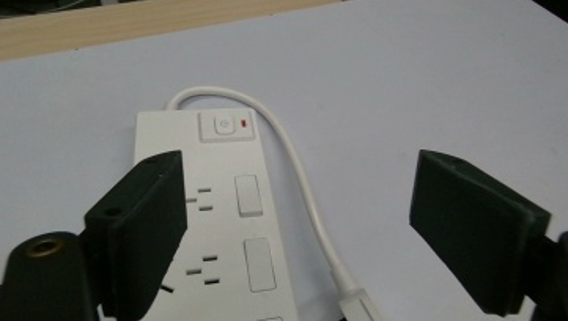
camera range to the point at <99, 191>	22.5 cm
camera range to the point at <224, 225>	19.7 cm
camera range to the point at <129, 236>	6.8 cm
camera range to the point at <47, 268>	6.1 cm
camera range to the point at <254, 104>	28.6 cm
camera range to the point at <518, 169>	29.4 cm
